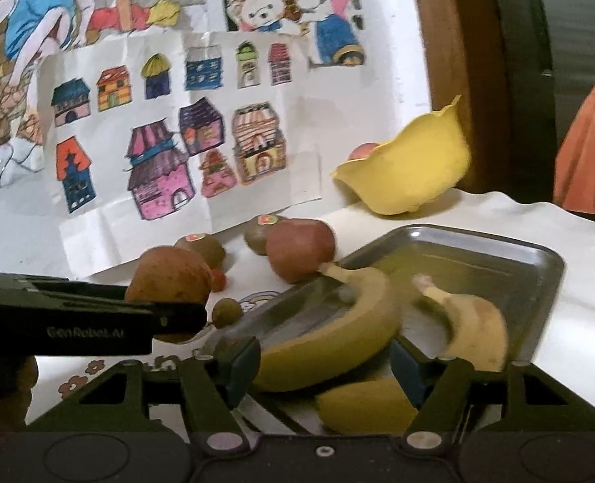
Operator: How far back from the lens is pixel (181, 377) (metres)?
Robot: 0.081m
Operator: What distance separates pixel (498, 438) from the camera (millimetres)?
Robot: 47mm
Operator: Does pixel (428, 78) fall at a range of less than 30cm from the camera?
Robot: no
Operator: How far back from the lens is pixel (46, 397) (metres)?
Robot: 0.213m
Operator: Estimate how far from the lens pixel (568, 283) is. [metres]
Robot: 0.239m
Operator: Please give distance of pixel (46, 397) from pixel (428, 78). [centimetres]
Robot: 69.7cm
